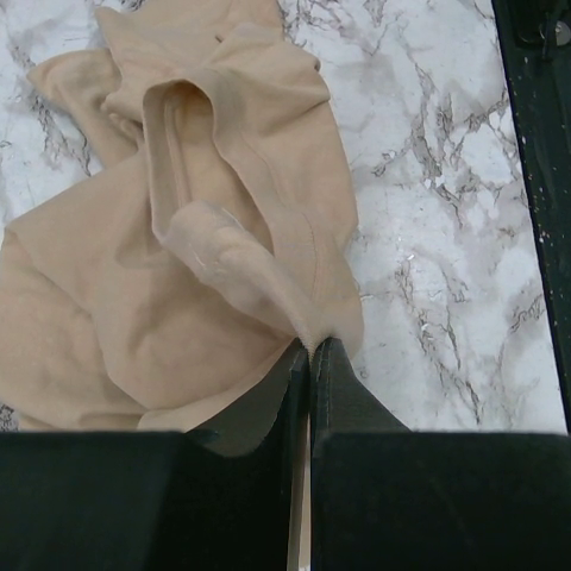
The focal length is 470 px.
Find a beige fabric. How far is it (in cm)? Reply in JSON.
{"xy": [155, 288], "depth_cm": 26.4}
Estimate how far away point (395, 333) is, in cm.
34.5
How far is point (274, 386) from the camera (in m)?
0.101
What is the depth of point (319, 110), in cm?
33.4
